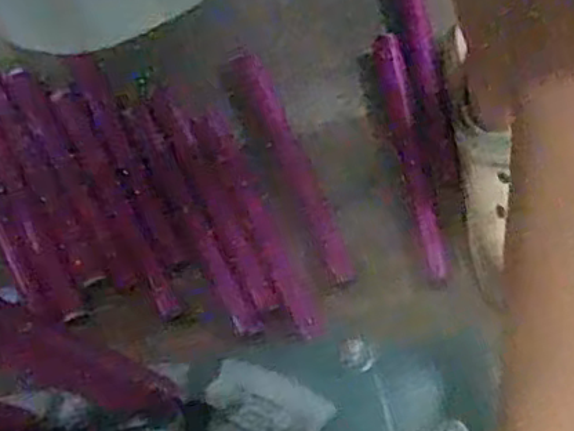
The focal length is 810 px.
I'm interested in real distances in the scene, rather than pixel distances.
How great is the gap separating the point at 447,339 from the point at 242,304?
0.496ft

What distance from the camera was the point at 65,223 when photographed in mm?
646

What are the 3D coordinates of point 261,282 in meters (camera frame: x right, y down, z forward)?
(-0.018, 0.050, 0.604)

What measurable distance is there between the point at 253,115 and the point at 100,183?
12.8 cm

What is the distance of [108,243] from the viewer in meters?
0.640

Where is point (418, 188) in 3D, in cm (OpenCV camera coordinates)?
(10.1, -2.1, 62.1)

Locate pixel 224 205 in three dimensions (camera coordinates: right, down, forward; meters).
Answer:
(-0.046, -0.007, 0.632)

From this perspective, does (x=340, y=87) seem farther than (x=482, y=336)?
Yes

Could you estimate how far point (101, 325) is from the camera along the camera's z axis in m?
0.614

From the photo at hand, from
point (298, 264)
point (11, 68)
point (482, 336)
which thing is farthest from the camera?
point (11, 68)

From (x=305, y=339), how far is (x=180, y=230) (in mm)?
132

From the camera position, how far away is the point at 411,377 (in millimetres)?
555

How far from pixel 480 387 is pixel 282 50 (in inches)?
12.29

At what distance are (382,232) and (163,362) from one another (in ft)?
0.613

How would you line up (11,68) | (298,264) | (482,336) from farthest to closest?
(11,68) → (298,264) → (482,336)

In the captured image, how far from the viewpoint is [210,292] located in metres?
0.610

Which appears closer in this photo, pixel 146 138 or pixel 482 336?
pixel 482 336

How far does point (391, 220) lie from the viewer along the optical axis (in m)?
0.620

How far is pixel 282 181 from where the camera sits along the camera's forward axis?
643mm

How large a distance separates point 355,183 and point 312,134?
0.172ft

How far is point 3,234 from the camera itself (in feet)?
2.117

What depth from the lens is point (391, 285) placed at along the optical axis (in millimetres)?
597
